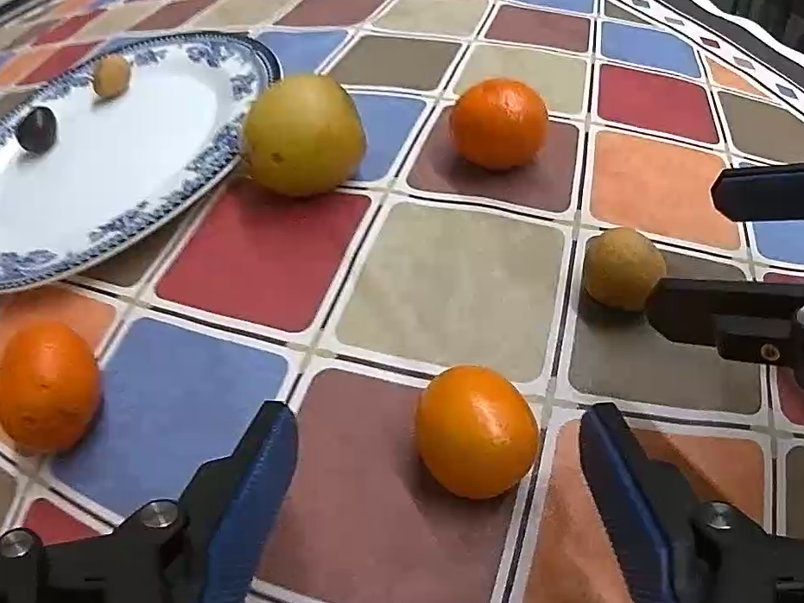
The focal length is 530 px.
In the camera image, which way should you not move to go from the dark plum toward the orange at (477, 432), left or right? left
Suppose a robot must pull the blue-rimmed white plate at (160, 199), not push it, so it lines up with the image centre. Which side of the blue-rimmed white plate at (160, 199) should the gripper hold, right or left? right
To get the small tan fruit at (110, 75) sharp after focusing on the orange at (477, 432), would the focus have to move closer in? no
If the orange at (477, 432) gets picked up only if it is not farther from the camera than the small tan fruit at (110, 75), does the orange at (477, 432) get picked up? yes
After turning this image 90 degrees to the right, is the blue-rimmed white plate at (160, 199) in the bottom or top half? top
Were the dark plum and the orange at (477, 432) swapped, would the camera then see the orange at (477, 432) to the right or left of the dark plum? left
